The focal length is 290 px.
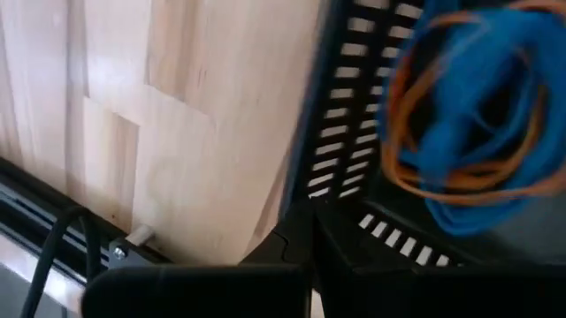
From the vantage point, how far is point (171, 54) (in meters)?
0.146

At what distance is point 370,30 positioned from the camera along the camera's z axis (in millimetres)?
104

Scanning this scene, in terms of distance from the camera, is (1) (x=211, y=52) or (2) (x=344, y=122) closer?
(2) (x=344, y=122)

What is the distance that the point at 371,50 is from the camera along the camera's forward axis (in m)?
0.107

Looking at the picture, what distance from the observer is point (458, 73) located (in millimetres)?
104

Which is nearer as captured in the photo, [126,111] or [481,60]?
[481,60]

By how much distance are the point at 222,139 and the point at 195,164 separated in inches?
1.09

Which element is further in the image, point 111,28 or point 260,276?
point 111,28

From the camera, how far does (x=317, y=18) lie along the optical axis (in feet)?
0.378

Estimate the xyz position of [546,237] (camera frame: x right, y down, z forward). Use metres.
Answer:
(0.106, 0.031, 0.115)

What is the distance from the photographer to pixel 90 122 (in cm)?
18.8

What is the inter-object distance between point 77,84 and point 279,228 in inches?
6.96

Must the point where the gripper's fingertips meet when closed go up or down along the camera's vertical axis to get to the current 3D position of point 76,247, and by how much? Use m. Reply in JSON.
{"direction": "down", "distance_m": 0.048}

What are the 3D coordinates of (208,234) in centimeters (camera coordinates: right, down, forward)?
(-5.1, 4.9, 18.9)

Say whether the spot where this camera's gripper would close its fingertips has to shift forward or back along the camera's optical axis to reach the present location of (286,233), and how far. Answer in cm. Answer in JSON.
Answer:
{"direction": "back", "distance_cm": 3.5}

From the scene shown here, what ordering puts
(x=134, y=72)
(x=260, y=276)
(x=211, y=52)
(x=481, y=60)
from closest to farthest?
(x=260, y=276) < (x=481, y=60) < (x=211, y=52) < (x=134, y=72)

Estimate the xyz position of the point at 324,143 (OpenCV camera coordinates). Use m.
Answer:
(0.016, -0.007, 0.118)

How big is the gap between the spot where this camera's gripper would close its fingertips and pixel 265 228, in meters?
0.067

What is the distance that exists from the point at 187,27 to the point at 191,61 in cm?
1.5

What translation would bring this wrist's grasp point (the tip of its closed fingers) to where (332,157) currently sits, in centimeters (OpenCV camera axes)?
(1.0, -2.1, 1.3)

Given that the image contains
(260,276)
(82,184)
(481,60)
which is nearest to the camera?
(260,276)

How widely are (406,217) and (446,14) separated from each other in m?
0.086

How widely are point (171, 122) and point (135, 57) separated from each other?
3.9cm

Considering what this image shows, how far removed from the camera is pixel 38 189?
229mm

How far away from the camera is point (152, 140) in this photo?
0.571 ft

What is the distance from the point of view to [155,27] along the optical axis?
143mm

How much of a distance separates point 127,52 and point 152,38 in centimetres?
2.0
